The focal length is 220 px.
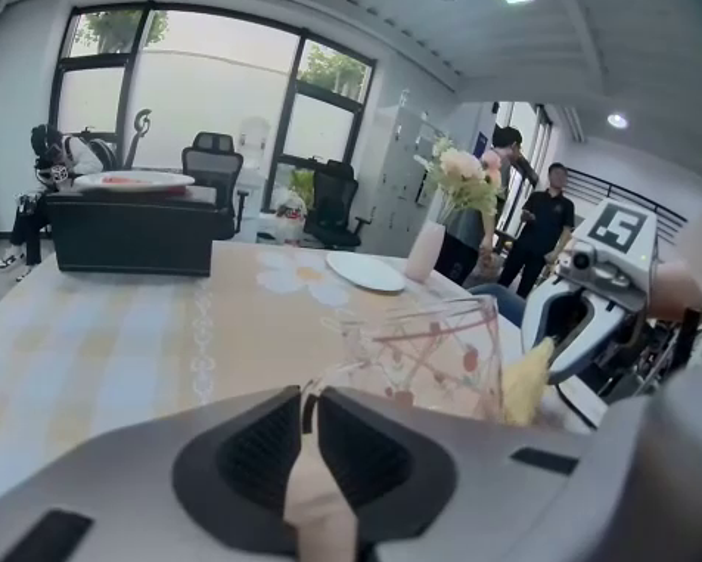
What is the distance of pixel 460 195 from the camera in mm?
421

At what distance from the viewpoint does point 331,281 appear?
35.3 cm

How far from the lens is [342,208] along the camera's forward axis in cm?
233.0

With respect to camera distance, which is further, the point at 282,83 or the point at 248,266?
the point at 282,83

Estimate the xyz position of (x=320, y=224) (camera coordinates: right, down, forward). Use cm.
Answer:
(-30.3, -58.2, 224.3)

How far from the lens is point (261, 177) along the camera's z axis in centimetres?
169.5

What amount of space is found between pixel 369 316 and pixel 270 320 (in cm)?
13.0

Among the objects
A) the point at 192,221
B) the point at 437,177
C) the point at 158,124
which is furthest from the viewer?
the point at 158,124

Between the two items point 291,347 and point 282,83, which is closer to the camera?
point 291,347

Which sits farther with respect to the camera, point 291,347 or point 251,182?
point 251,182

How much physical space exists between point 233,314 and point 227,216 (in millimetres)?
1704

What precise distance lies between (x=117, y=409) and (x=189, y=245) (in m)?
0.188

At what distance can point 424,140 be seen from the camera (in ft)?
6.997

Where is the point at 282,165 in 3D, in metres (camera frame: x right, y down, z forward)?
(-0.720, -1.280, 2.202)

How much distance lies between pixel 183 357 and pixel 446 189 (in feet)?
1.636

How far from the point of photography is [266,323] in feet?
0.701

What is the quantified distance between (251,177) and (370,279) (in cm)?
174.5

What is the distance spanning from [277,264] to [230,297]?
0.124 metres

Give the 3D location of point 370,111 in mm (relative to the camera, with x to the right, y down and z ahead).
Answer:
(291, -1902, 2177)

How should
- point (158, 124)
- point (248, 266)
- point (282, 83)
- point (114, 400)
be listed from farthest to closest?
point (282, 83) > point (158, 124) > point (248, 266) > point (114, 400)

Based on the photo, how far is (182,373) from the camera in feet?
0.421

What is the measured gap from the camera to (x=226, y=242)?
1.170 feet

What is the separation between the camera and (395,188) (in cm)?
223.9
